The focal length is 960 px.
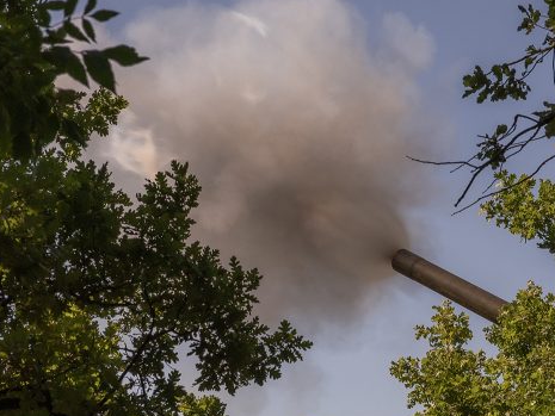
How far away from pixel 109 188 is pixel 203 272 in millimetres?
1334

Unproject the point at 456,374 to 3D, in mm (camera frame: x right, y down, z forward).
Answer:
(3184, 2975, 16790)

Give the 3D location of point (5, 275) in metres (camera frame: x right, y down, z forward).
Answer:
(-2.70, 0.69, 9.81)

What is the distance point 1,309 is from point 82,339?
6.69ft

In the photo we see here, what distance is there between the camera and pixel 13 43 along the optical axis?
161 inches

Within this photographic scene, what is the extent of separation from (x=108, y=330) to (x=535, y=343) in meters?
8.45

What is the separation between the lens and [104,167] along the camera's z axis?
1053 centimetres

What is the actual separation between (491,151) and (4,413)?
20.3ft

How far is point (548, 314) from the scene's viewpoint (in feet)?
57.3

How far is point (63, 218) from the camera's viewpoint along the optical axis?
32.5 feet

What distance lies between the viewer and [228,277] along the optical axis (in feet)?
34.8

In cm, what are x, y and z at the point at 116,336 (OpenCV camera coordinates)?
(-220, 178, 1337)

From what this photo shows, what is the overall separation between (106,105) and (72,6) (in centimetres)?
1026

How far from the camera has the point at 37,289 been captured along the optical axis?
9.42m

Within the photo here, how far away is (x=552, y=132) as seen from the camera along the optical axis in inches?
203

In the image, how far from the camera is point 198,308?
1037 cm

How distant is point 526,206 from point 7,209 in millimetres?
9704

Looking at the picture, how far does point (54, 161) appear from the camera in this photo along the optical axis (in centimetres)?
1004
